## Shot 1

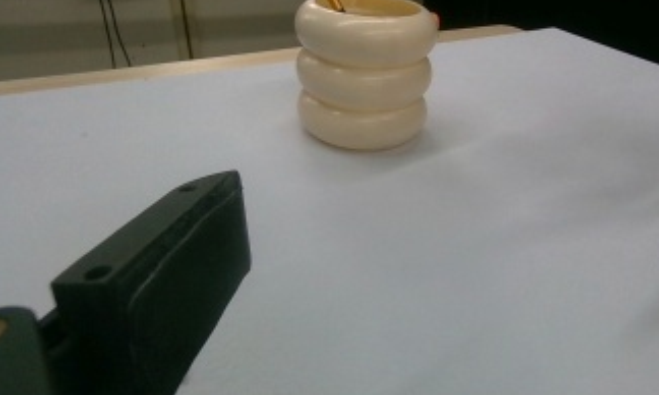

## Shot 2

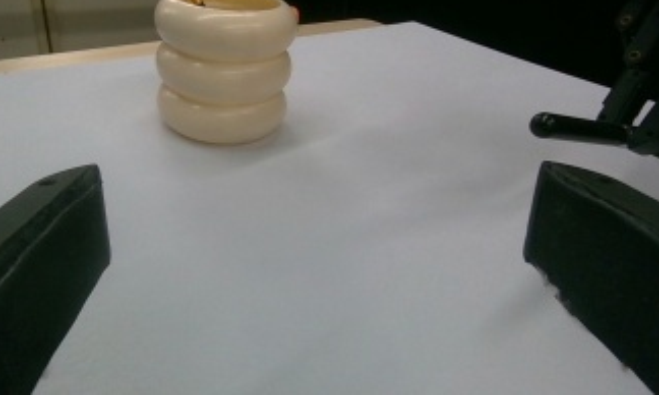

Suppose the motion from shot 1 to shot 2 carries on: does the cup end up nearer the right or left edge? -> left
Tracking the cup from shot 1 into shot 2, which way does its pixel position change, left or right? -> left
